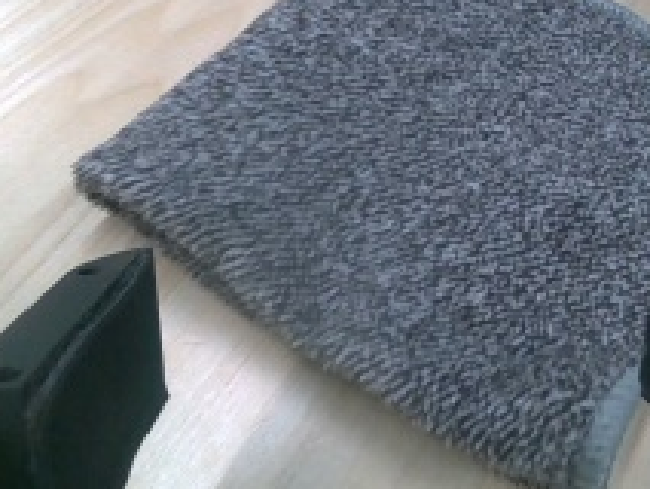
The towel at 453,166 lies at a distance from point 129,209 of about three inches.
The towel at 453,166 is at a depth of six inches.
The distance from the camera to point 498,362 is five inches.
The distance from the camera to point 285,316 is six inches.
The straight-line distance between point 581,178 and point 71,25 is six inches.
